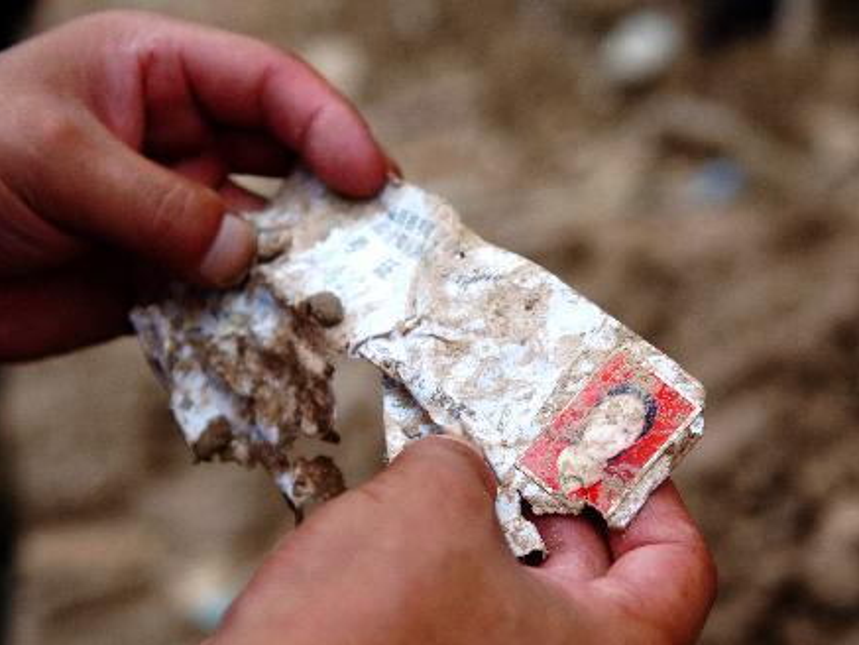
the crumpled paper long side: 13.5 cm
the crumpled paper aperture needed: 7.2 cm
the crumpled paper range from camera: 37.6 cm
